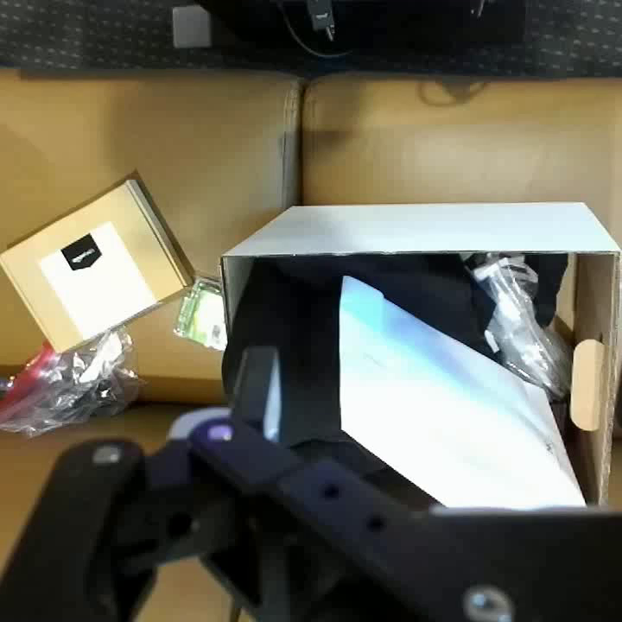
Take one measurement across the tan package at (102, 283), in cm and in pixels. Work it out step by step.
Real size ≈ 16.6 cm
Edges: (65, 216), (124, 321)
Apparent size = √((124 - 65)² + (321 - 216)²) = 120 px
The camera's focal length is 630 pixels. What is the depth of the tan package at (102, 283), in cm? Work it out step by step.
Distance from the camera = focal length · real size / apparent size = 630 · 16.6 / 120 = 87.2 cm
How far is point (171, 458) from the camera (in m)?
0.116
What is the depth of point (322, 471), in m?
0.097
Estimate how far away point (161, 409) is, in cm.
101.1
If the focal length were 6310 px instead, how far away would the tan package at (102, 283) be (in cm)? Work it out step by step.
Distance from the camera = focal length · real size / apparent size = 6310 · 16.6 / 120 = 872.9 cm
